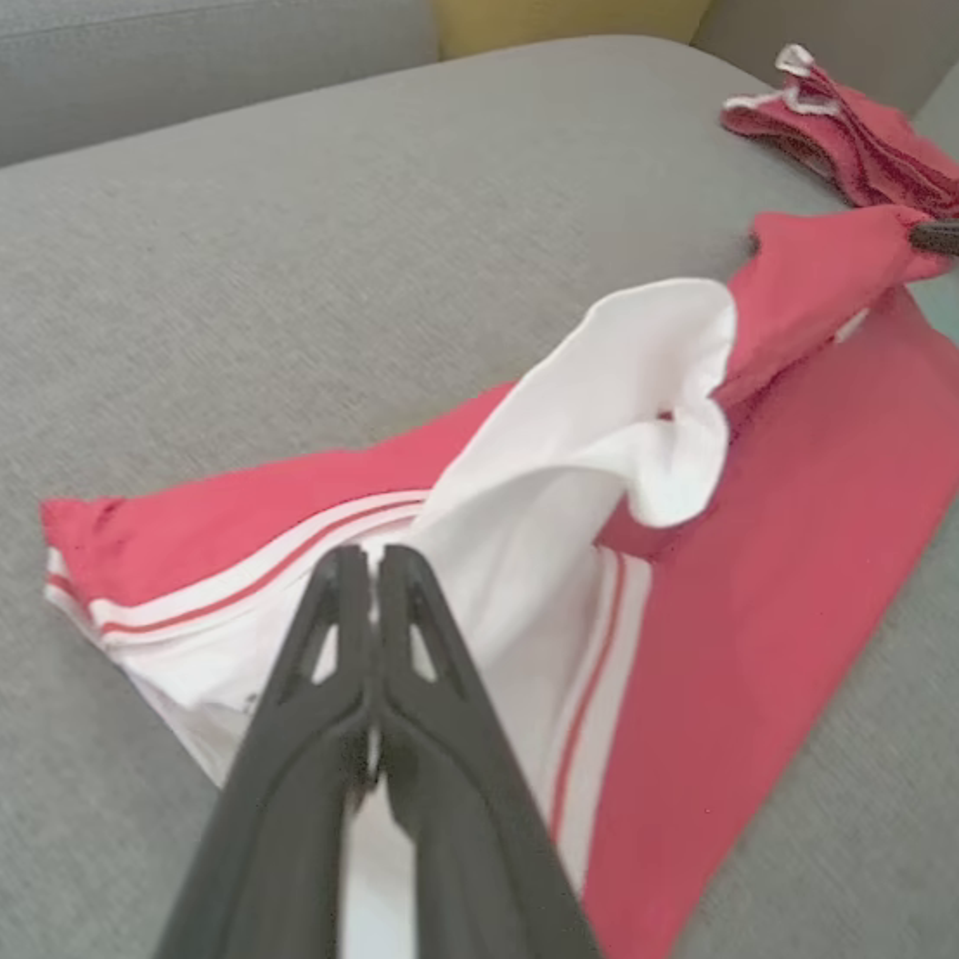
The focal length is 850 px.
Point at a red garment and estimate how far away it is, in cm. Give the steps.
Position in the image: (847, 135)
Opposite edges: (845, 194), (898, 111)
Apparent size = sqrt((898 - 845)**2 + (194 - 111)**2) = 98 px
Real size ~ 5.4 cm
Depth = focal length * real size / apparent size = 850 * 5.4 / 98 = 46.8 cm
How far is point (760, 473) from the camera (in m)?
0.32
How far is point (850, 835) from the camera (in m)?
0.26
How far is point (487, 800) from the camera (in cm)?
6.9
